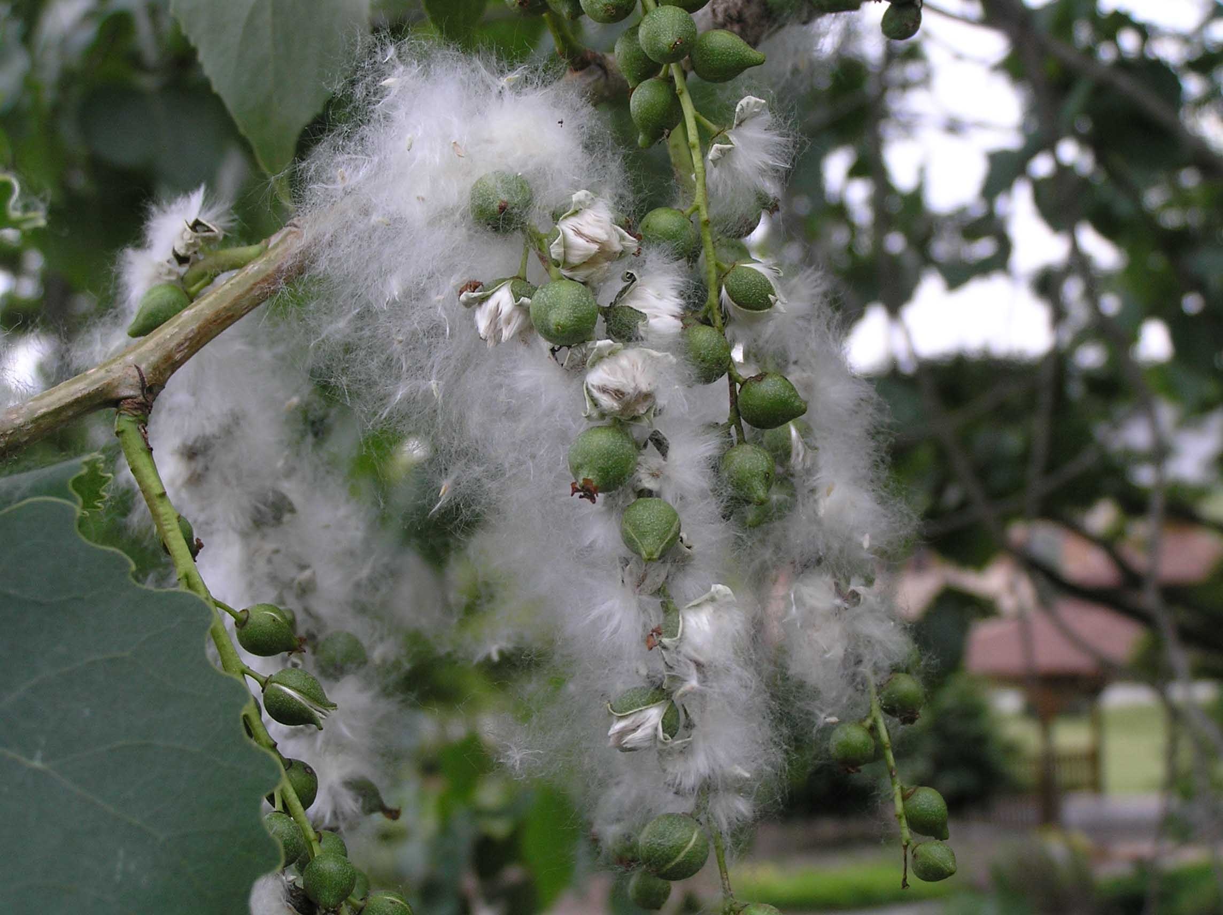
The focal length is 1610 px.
The cluster of seed capsules @ (911, 798) appears at a camera distance of 0.226 m.
Taking depth into account, the green stem @ (196, 581) and the cluster of seed capsules @ (911, 798) are 0.102 m apart.
The green stem @ (196, 581) sits 0.211 m from the camera.
By my estimate, the green seed capsule @ (602, 460) is 0.204 m from the camera.
In the real scene, point (357, 183) and the green seed capsule @ (602, 460) are separated by 0.073 m, point to point.
By my estimate, point (357, 183) is 0.250 m from the camera.
By my estimate, point (580, 738) is 0.236 m from the camera.
